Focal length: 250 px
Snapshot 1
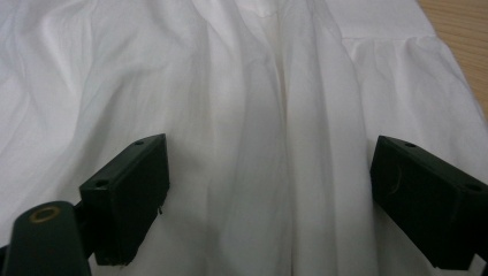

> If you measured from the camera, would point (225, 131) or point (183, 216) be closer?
Point (183, 216).
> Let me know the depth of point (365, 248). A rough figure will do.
0.08 metres.
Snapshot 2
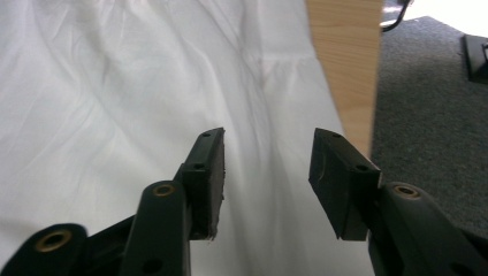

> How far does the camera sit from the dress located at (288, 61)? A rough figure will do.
0.24 metres.
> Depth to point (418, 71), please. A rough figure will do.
1.06 metres.
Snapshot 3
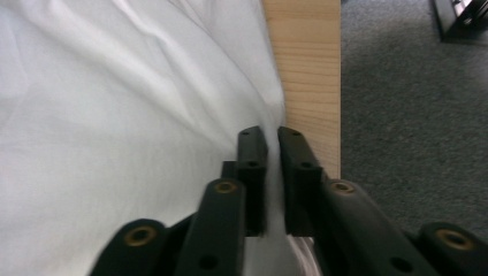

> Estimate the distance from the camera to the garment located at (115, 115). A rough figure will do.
0.13 metres.
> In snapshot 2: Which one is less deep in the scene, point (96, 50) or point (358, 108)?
Point (358, 108).
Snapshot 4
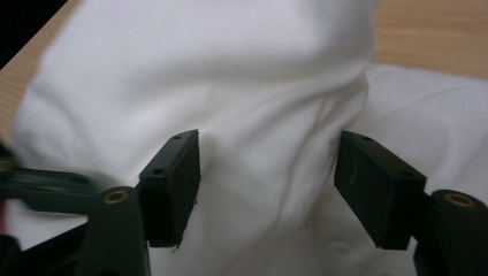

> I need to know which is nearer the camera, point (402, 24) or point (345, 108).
Point (345, 108).
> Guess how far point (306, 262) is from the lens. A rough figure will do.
0.13 metres.
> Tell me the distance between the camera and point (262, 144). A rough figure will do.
0.10 metres.
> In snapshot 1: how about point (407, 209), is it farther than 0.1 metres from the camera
Nope.
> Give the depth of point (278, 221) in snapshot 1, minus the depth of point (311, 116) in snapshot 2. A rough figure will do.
-0.11 metres.
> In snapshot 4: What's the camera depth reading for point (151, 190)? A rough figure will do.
0.07 metres.
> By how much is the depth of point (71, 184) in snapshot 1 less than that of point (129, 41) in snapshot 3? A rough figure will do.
0.05 metres.
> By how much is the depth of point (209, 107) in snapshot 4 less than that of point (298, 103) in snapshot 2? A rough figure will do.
0.09 metres.
